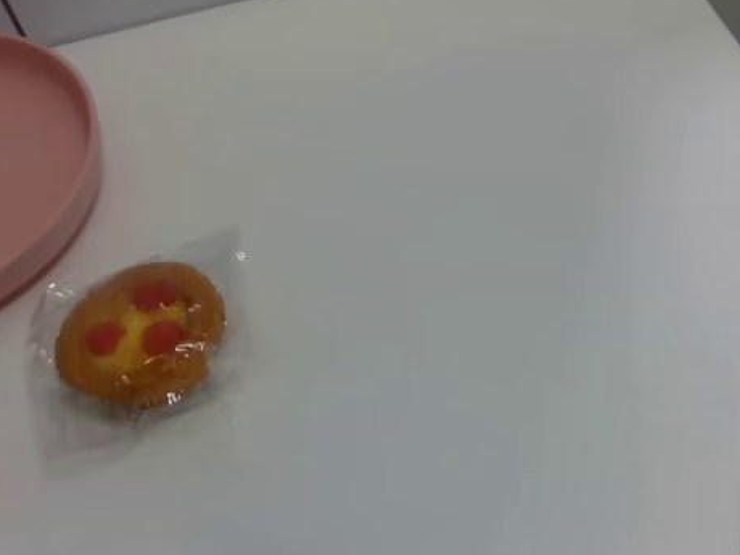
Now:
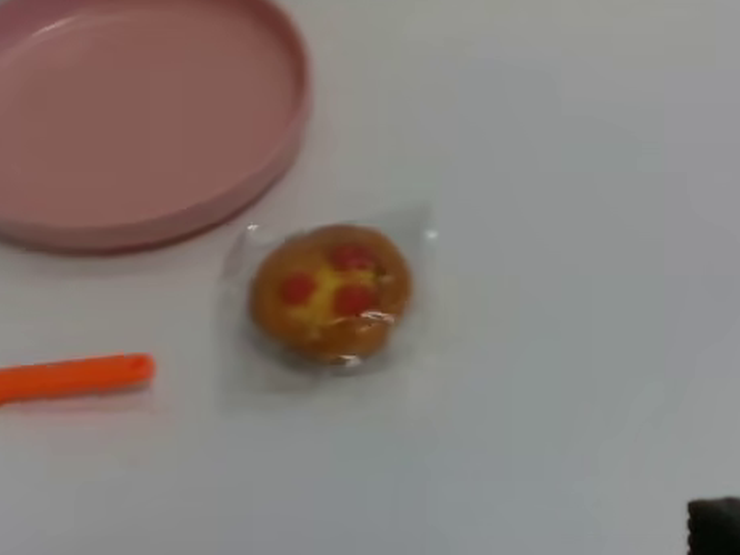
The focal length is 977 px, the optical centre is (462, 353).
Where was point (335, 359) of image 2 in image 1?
[153, 401]
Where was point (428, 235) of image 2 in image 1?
[238, 257]
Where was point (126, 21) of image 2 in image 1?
out of view
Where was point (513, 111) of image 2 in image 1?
[311, 125]
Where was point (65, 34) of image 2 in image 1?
out of view
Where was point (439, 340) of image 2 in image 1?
[265, 364]
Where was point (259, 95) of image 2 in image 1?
[44, 146]
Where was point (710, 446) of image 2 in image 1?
[543, 421]
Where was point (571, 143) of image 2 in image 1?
[372, 148]
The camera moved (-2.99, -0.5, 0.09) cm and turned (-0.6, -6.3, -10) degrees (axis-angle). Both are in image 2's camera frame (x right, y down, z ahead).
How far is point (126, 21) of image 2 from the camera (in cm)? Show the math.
Match in image 1: out of view, so can't triangulate
Depth by eye ≈ 61.2 cm
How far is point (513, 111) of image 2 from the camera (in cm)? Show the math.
Match in image 1: (311, 125)
Lens distortion: small
With the camera's turn undone = (311, 125) rotated by (0.6, 6.3, 10) degrees = (461, 103)
Disparity in x = 461 - 513 = -52 px
Pixels from centre = 461 - 462 = -1 px
Depth = (focal length * move right - pixels from centre * move ahead) / disparity = (977 * (-2.99) - (-1) * 0.09) / (-52) = (-2921.23 - (-0.09)) / (-52) = -2921.14 / (-52) = 56.2 cm
